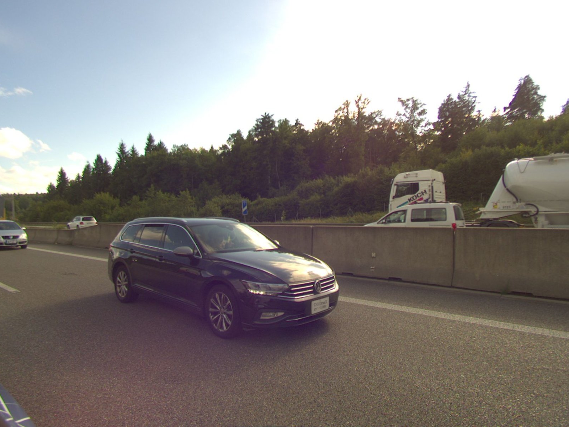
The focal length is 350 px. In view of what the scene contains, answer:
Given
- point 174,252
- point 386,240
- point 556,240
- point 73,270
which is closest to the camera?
point 174,252

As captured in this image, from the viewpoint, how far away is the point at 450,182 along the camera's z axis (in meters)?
17.1

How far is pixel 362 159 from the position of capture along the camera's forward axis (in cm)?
7839

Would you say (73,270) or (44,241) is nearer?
(73,270)

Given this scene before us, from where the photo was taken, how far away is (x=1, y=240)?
17.1 metres

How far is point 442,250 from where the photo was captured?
738 centimetres

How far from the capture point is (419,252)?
767 cm

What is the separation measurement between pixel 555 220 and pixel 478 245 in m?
6.81

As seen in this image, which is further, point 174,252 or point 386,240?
point 386,240

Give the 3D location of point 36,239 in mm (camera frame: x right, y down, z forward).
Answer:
(-16236, 1629, 22790)

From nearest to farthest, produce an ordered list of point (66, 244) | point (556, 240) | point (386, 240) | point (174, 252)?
point (174, 252), point (556, 240), point (386, 240), point (66, 244)

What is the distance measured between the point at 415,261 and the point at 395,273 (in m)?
0.50

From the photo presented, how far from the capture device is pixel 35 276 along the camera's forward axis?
9.21 meters

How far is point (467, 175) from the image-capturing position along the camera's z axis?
1659 cm

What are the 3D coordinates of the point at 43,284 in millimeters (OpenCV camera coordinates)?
(-5523, 1583, 7992)

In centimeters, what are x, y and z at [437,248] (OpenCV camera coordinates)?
(316, 71, 744)

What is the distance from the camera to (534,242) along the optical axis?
6399 millimetres

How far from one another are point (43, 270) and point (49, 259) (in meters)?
3.46

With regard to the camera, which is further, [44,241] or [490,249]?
[44,241]

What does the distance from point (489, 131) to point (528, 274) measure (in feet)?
195

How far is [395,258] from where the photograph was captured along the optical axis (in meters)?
7.97

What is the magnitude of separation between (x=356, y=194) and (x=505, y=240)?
34856 mm

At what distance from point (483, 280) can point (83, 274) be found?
379 inches
